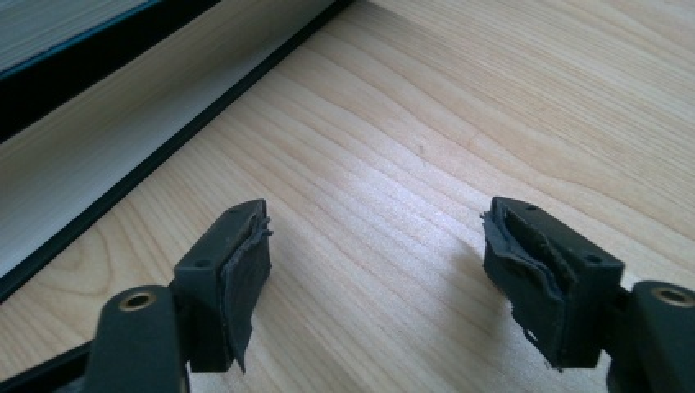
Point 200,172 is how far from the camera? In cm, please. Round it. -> 12 cm
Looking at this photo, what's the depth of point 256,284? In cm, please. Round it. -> 8 cm
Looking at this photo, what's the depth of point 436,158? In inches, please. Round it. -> 5 in
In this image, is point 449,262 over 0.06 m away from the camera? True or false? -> true
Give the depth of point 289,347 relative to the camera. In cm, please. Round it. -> 10 cm
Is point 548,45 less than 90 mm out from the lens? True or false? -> false
